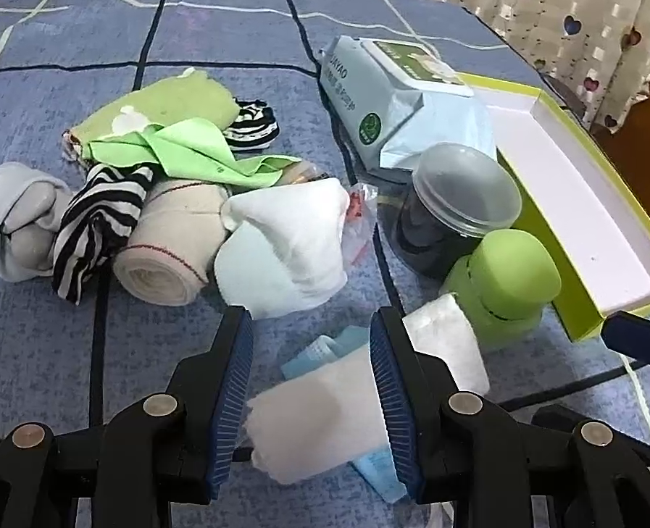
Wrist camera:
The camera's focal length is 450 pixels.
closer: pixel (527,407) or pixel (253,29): pixel (527,407)
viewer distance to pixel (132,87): 320 millimeters
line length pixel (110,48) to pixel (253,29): 158 millimeters
